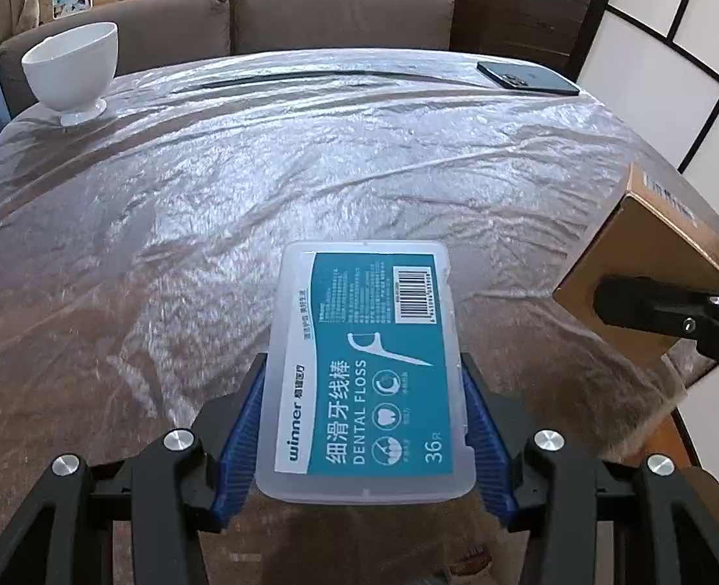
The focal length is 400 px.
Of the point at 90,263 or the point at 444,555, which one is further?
the point at 90,263

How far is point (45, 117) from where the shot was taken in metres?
0.243

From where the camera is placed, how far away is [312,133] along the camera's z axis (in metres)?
0.252

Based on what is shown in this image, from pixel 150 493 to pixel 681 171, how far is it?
1234 mm

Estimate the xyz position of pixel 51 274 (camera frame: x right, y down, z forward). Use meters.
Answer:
(-0.156, -0.007, 0.157)

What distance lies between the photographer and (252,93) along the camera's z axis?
28.1cm

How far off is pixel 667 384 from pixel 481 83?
333 mm

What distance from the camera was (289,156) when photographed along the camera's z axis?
0.233 metres

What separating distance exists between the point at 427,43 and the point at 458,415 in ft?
5.787

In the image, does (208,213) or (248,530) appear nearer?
(248,530)

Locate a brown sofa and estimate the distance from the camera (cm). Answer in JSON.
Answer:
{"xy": [299, 15], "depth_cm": 121.0}

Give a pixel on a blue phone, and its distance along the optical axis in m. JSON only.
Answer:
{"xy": [527, 78], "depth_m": 0.387}

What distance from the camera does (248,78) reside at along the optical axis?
298 mm

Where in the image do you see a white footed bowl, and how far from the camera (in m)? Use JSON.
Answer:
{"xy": [73, 66], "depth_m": 0.193}

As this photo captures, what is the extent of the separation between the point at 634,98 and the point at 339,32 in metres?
1.084

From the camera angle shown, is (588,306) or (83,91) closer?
(588,306)

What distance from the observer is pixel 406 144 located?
25.8cm

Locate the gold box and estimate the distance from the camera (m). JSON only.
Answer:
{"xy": [651, 261], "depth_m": 0.106}

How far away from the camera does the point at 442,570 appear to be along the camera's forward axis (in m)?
0.112

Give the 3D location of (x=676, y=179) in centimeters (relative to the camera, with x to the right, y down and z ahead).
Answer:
(35.0, -11.9, 32.4)

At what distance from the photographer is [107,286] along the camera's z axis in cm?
16.0

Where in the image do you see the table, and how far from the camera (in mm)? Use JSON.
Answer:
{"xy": [234, 209], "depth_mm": 200}

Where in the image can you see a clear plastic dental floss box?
[365, 365]
